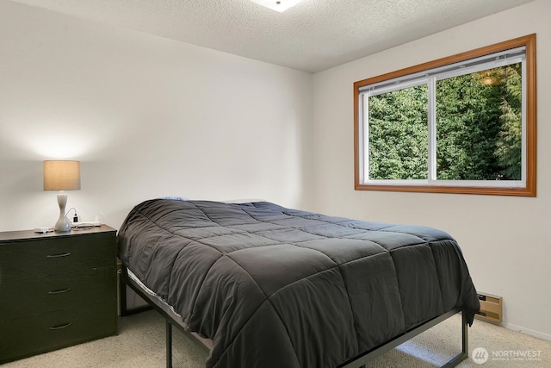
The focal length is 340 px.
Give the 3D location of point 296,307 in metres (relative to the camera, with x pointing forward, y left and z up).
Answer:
(1.28, -0.08, -0.46)

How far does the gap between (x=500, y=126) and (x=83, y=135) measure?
3400 mm

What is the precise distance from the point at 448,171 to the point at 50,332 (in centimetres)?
335

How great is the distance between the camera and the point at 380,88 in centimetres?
364

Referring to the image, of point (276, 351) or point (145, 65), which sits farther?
point (145, 65)

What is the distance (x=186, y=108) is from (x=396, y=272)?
2478 millimetres

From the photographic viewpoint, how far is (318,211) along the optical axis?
429 centimetres

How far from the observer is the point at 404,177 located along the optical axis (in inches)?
138

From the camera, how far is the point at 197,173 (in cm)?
338

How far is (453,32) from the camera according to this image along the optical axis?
2965 mm

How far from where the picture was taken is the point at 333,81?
4086 millimetres

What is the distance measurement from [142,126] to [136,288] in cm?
143

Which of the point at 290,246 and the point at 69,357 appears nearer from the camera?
the point at 290,246

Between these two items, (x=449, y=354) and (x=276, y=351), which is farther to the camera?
(x=449, y=354)

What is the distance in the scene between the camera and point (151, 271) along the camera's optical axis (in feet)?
6.59

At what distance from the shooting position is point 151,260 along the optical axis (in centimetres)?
206

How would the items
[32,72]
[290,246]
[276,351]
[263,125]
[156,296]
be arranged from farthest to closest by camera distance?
1. [263,125]
2. [32,72]
3. [156,296]
4. [290,246]
5. [276,351]

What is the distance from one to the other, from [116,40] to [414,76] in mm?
2737

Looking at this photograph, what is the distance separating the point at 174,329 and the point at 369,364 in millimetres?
1384

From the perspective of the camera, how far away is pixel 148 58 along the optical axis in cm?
310

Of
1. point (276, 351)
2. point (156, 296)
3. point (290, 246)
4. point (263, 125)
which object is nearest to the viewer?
point (276, 351)

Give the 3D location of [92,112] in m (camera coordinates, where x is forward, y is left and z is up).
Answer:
(2.83, 1.51, 0.59)

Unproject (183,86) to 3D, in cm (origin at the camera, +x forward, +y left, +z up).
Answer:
(331, 88, 94)
